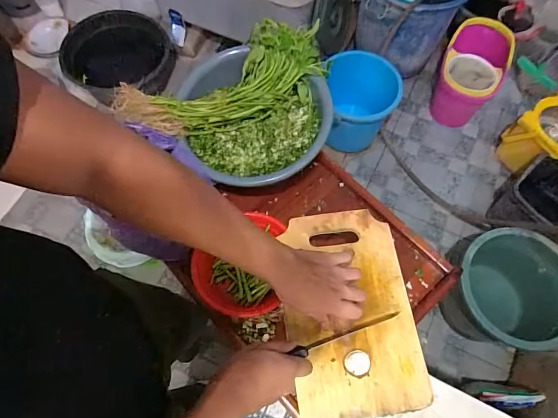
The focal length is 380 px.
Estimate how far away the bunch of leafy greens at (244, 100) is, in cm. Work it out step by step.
Endpoints: (115, 114), (317, 24)
Physical span ≈ 44.3 cm
Apparent span = √((317 − 115)² + (114 − 24)²) = 221 px
Depth = focal length × physical span / apparent span = 380 × 44.3 / 221 = 76.2 cm
